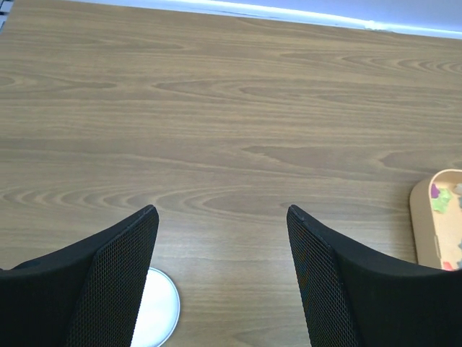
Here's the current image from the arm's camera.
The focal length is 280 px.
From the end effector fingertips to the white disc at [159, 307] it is 20.6 cm.
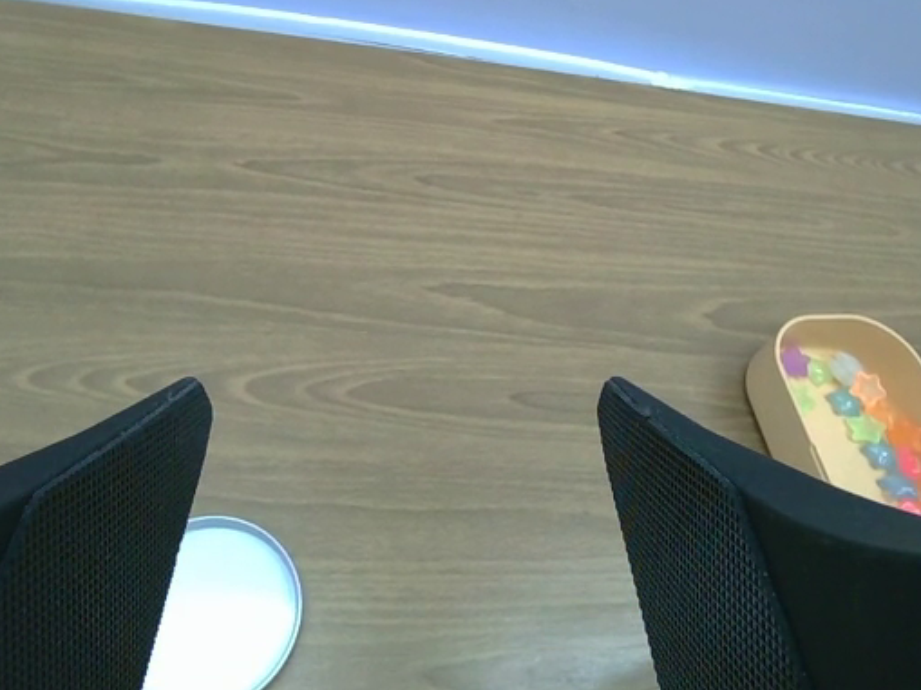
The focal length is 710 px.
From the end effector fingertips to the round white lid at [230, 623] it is 23.3 cm.
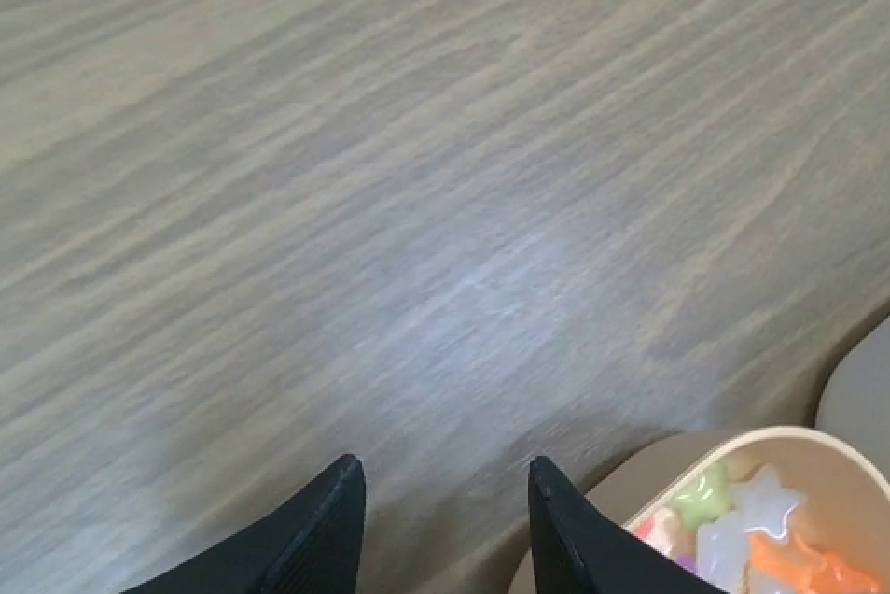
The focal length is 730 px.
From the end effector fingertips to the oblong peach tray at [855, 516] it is 11.3 cm.
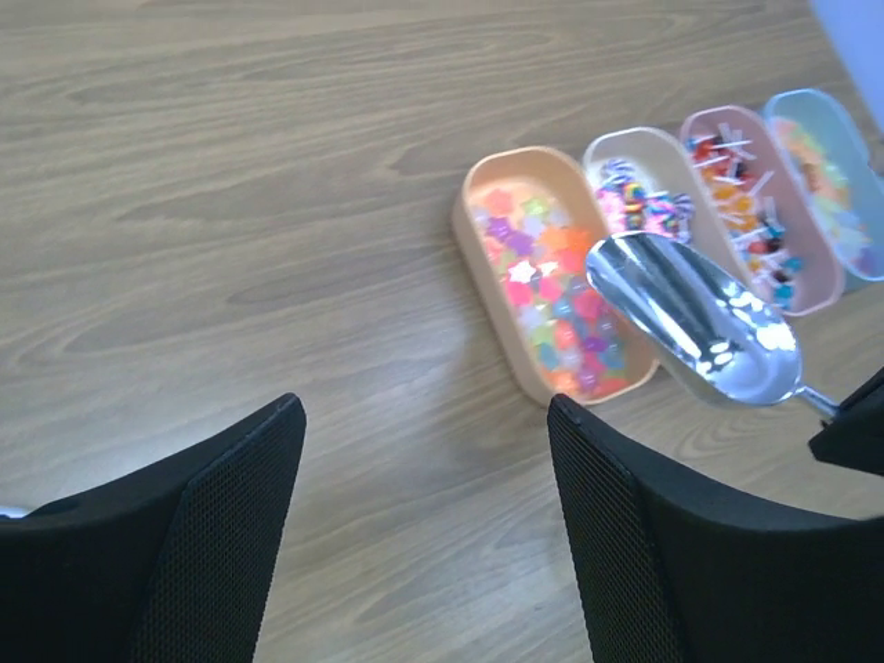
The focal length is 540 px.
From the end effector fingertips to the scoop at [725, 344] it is 19.1 cm.
